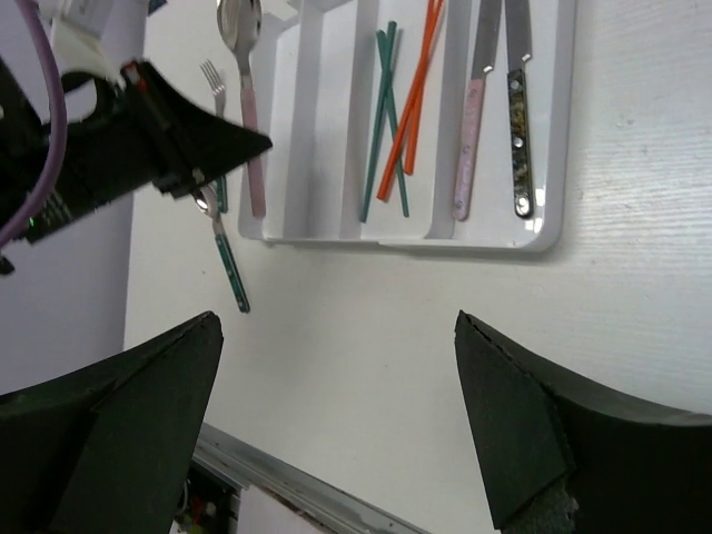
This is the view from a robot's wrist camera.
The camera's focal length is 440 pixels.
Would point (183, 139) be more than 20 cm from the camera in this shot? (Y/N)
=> Y.
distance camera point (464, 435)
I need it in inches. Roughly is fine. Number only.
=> 14
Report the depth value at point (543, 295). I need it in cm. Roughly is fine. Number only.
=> 32
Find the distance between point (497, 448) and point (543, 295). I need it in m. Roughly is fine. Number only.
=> 0.24
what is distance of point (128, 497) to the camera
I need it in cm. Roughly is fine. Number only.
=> 9
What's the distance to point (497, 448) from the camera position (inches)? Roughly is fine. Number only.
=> 4
